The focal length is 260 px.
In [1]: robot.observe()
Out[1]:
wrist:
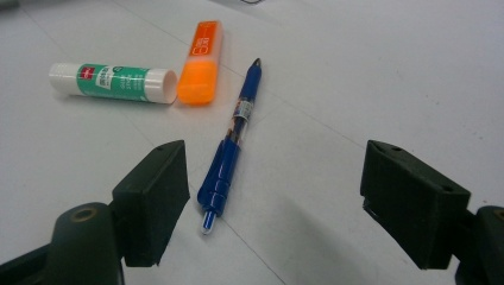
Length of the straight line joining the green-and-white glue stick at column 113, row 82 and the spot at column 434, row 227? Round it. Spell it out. Twenty centimetres
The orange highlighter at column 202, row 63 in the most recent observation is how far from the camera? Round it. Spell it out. Twenty centimetres
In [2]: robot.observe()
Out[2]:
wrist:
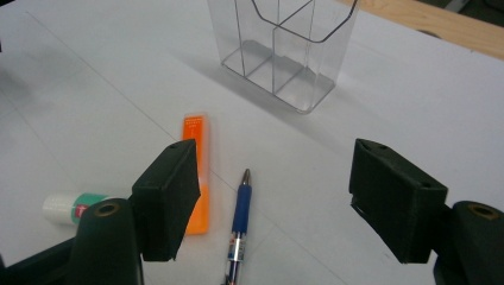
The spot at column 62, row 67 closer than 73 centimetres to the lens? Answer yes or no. Yes
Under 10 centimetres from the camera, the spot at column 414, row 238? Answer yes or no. Yes
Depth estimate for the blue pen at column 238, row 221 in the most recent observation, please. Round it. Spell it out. Twenty centimetres
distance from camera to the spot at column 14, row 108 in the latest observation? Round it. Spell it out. Twenty-nine centimetres
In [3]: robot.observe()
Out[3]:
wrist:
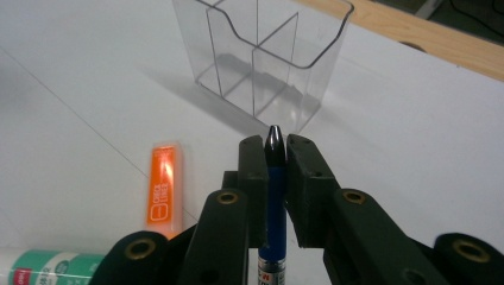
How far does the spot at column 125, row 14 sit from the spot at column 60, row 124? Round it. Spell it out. Eighteen centimetres
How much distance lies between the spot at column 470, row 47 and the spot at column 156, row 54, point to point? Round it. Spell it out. Thirty-nine centimetres
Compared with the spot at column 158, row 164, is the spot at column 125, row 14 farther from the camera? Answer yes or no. Yes
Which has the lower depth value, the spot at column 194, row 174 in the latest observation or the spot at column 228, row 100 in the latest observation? The spot at column 194, row 174 in the latest observation
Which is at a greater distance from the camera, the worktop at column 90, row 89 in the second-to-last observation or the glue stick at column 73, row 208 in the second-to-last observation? The worktop
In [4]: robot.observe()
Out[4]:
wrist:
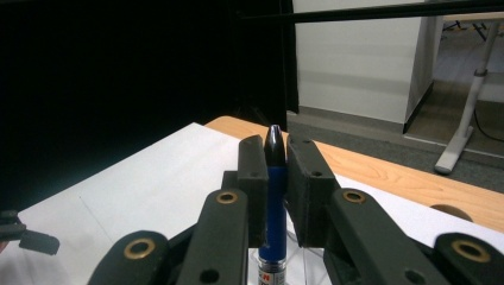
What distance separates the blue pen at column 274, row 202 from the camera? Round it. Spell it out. Ten centimetres
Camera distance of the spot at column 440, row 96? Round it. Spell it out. One hundred ninety-six centimetres
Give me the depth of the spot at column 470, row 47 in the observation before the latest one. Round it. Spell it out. Thirty-three centimetres
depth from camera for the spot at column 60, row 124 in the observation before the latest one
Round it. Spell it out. Twenty-five centimetres
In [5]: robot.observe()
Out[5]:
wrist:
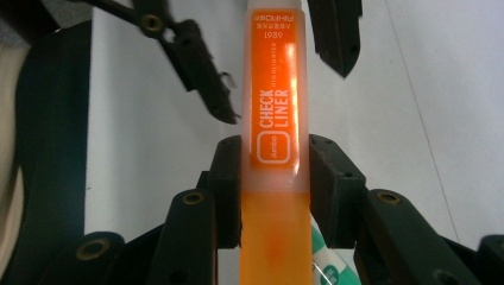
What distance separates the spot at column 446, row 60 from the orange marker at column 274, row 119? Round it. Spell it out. Fifteen centimetres
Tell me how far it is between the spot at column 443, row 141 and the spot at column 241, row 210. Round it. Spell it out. Fourteen centimetres
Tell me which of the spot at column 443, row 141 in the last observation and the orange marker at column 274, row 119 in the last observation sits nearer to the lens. The orange marker at column 274, row 119 in the last observation
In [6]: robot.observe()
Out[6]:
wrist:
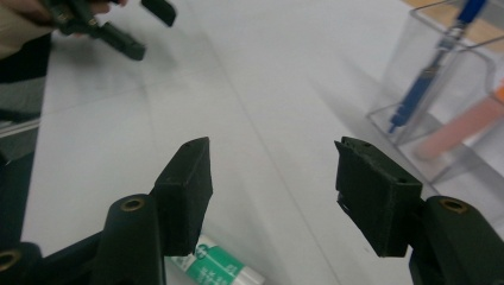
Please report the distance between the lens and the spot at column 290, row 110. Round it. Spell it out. Twenty-six centimetres
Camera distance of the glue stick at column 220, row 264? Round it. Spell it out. Fifteen centimetres
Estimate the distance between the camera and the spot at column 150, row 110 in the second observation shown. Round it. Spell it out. Twenty-eight centimetres
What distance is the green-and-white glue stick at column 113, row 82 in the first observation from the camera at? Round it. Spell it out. Nineteen centimetres
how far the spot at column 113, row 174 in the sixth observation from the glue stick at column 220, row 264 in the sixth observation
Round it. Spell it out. Thirteen centimetres
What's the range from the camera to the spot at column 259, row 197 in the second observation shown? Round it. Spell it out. Twenty-two centimetres
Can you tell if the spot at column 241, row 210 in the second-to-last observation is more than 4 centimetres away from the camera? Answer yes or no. Yes
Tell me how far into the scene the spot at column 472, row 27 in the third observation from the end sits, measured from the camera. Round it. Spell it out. Three hundred forty-two centimetres
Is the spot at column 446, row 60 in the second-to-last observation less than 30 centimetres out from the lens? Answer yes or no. Yes
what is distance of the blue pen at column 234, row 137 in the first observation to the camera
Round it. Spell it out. Sixteen centimetres
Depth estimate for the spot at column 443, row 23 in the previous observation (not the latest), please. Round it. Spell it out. Seventeen centimetres
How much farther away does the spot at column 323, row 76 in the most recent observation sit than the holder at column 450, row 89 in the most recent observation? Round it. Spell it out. Thirteen centimetres
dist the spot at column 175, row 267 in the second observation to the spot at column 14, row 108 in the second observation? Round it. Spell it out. Twenty-seven centimetres
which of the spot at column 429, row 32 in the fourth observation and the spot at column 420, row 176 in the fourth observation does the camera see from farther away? The spot at column 429, row 32 in the fourth observation
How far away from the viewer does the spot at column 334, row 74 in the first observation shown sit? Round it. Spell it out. Twenty-one centimetres
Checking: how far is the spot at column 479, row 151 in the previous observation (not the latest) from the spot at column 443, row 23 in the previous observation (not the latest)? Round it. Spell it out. Eight centimetres
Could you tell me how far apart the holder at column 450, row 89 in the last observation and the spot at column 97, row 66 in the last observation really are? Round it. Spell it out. Thirty-five centimetres
